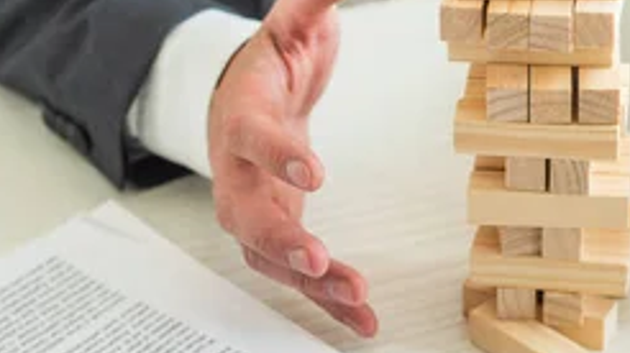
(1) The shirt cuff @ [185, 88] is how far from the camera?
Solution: around 1103 mm
